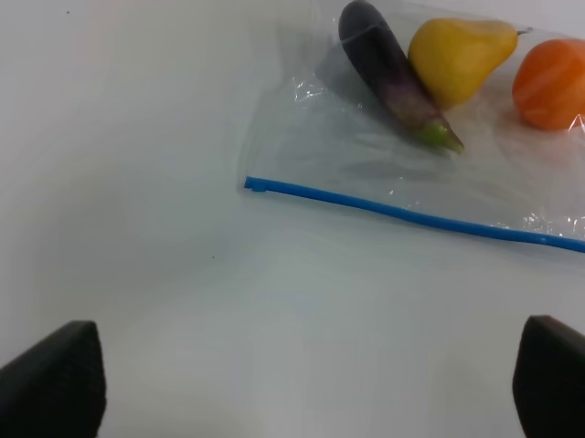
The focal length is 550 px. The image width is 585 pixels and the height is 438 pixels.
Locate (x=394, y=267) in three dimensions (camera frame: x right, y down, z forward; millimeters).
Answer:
(78, 37, 448)

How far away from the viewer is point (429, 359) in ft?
1.319

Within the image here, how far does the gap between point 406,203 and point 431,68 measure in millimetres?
141

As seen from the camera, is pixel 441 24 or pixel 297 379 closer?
pixel 297 379

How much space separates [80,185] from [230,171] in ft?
0.428

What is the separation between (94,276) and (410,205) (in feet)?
0.880

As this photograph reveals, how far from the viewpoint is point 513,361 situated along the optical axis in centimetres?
40.2

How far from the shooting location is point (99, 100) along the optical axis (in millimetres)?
545

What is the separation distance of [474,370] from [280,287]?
15.5 centimetres

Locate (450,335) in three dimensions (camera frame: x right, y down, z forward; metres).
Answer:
(0.113, 0.084, 0.414)

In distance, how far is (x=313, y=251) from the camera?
0.455 meters

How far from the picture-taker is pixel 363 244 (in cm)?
46.1

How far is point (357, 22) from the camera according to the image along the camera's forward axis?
55.0 centimetres

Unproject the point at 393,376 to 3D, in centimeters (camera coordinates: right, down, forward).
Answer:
(6.8, 10.9, 39.4)

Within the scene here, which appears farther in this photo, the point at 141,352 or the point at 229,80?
the point at 229,80

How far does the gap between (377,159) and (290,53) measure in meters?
0.168

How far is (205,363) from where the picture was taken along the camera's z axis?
398mm

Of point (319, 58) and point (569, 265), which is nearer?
point (569, 265)

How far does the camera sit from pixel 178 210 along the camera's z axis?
474 mm

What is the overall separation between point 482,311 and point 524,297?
0.037m

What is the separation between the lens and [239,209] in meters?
0.476
